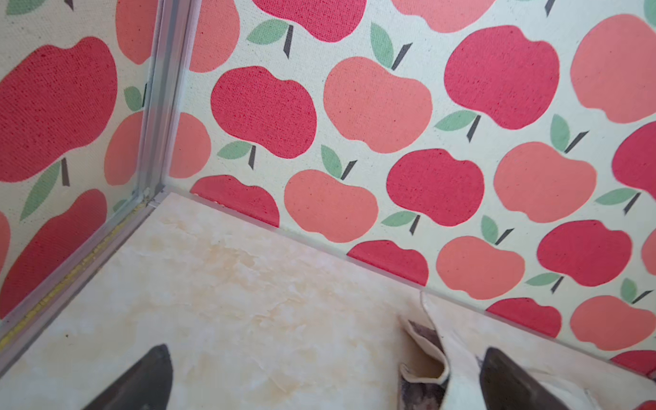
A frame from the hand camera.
Between pixel (544, 405) and pixel (568, 177), the one closer to the camera is pixel (544, 405).
Along the camera's viewing axis, pixel (586, 17) is 454 mm out.
The camera is separated from pixel (336, 216) by 639 mm.
Pixel (111, 316) sits 388 mm from the camera.
